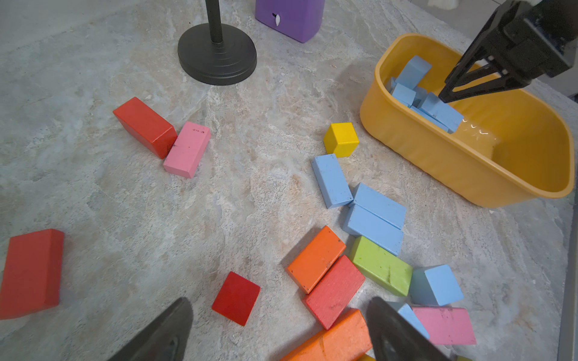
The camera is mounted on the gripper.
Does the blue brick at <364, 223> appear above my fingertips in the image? Yes.
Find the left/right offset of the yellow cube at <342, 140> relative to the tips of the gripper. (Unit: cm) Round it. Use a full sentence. Relative to the jaws, the side-to-side position of the yellow cube at <342, 140> is 7 cm right.
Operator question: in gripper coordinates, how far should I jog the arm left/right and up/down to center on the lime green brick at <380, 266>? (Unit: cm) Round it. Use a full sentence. To center the lime green brick at <380, 266> on the tool axis, the gripper moves 10 cm right and 7 cm down.
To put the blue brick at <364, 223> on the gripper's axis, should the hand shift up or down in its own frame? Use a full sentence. For pointing at the blue brick at <364, 223>, the required vertical shift in the gripper frame is down.
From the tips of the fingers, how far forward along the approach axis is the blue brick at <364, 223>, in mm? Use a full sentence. In the pointing direction, the distance still to close between the jaws and the blue brick at <364, 223> is 111 mm.
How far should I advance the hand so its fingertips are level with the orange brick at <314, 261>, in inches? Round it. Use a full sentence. The orange brick at <314, 261> lies ahead of the gripper tips, along the gripper axis, by 3 in.
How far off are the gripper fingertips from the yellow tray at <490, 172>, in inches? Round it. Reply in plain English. Straight-line range from the fingertips to the yellow tray at <490, 172>: 10 in.
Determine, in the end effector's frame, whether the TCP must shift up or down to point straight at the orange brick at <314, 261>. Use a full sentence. In the end effector's frame, pointing straight at the orange brick at <314, 261> requires the gripper to move down.
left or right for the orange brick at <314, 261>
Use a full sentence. With the gripper as reference, the orange brick at <314, 261> sits to the right.
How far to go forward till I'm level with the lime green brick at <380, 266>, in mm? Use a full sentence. The remaining forward travel before the fingers are even with the lime green brick at <380, 266> is 81 mm.
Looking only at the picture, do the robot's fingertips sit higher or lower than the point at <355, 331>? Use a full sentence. In the picture, the robot's fingertips appear higher than the point at <355, 331>.
